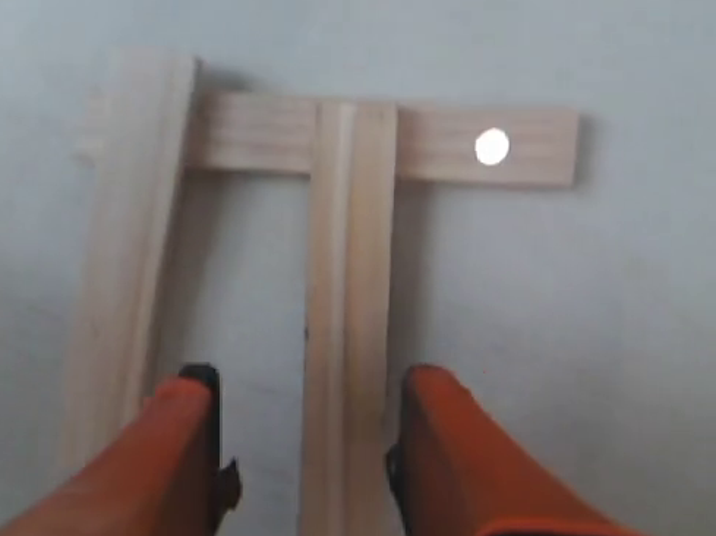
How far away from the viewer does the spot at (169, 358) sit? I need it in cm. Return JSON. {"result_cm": 16.6}
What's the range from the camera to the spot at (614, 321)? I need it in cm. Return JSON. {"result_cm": 16.3}
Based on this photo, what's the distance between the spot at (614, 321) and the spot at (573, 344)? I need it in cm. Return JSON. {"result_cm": 1.0}
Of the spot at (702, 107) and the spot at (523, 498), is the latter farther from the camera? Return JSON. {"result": false}
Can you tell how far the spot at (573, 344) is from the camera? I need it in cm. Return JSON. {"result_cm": 16.4}
